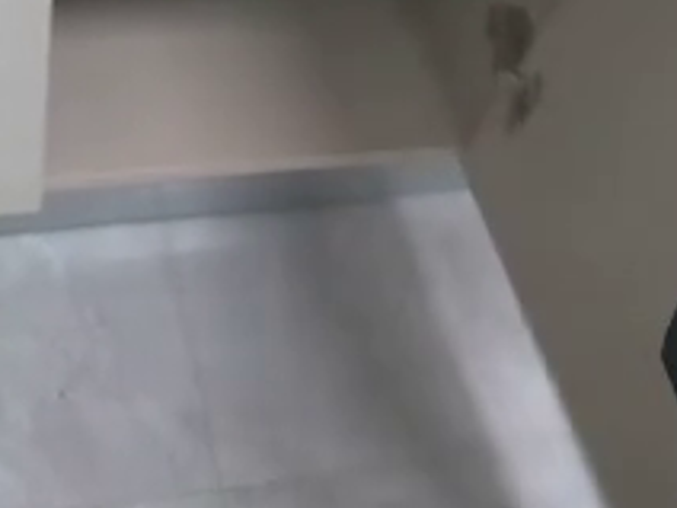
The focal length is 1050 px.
**Question:** How far off is point (560,62) from whoever took this picture?
[a] 824 mm
[b] 492 mm
**Answer:** a

**Question:** Taking depth into account, what's the distance between point (464,142) and point (228,404)?
[a] 306 mm
[b] 189 mm
**Answer:** a

**Question:** If I'm looking through this camera, how far away is point (502,452)?
[a] 962 mm
[b] 3355 mm
[c] 2213 mm
[d] 1459 mm
**Answer:** a

**Question:** what depth is point (362,228) at
[a] 1819 mm
[b] 1036 mm
[c] 590 mm
[d] 3194 mm
**Answer:** b

**Question:** How far into the scene is point (292,429), counting from the camera?
[a] 911 mm
[b] 452 mm
**Answer:** a

**Question:** Ranking point (375,222) and point (228,404) by distance from the camera, which comes out farther?
[a] point (228,404)
[b] point (375,222)
**Answer:** b

**Question:** Tell me how far into the scene point (464,142) sits, measured from the camera.
[a] 603 mm
[b] 1463 mm
[c] 939 mm
[d] 388 mm
**Answer:** c

**Question:** distance from point (362,228) to point (502,452)?
[a] 374 mm
[b] 252 mm
**Answer:** b

